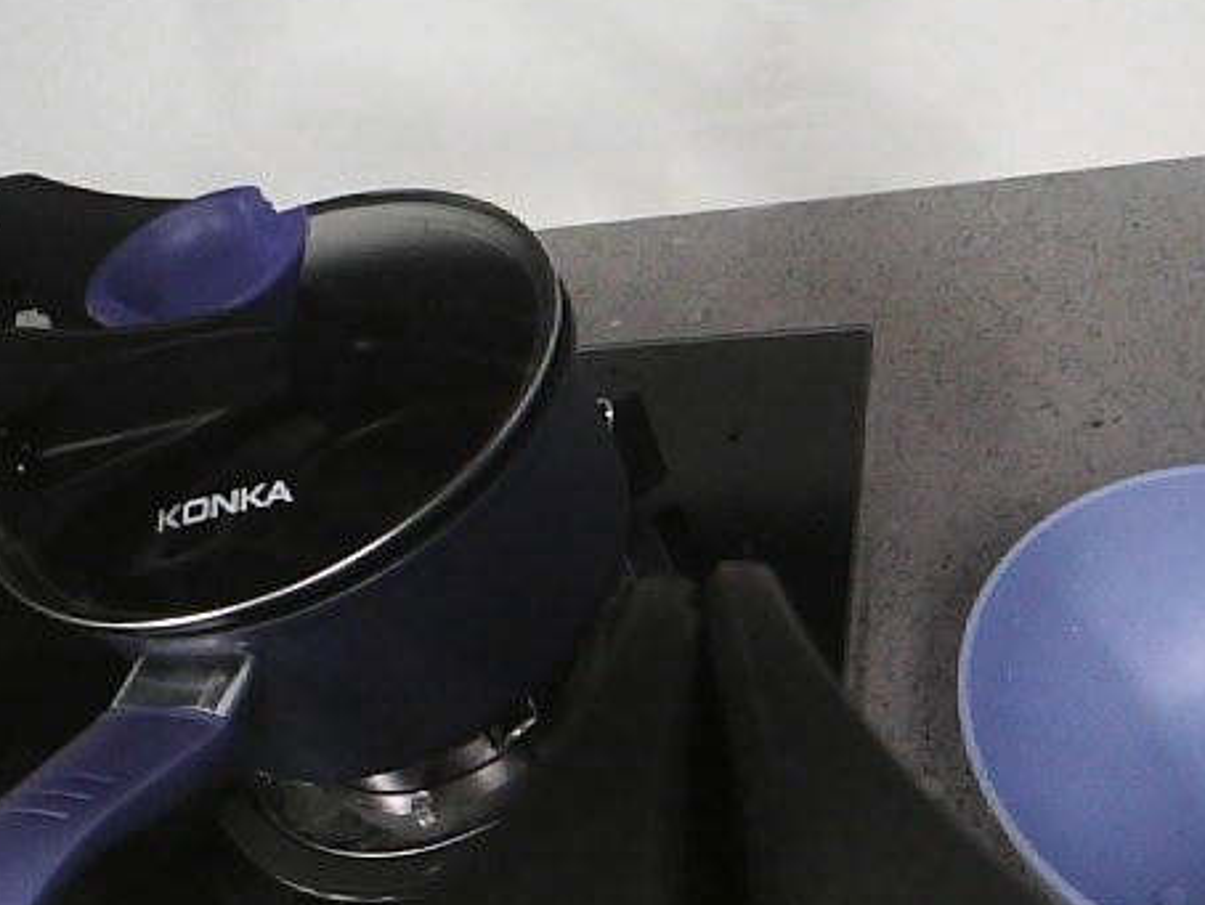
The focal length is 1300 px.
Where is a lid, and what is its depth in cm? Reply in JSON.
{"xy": [431, 327], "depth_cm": 39.2}
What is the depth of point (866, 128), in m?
0.630
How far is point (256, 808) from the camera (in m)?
0.448
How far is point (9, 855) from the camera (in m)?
0.281
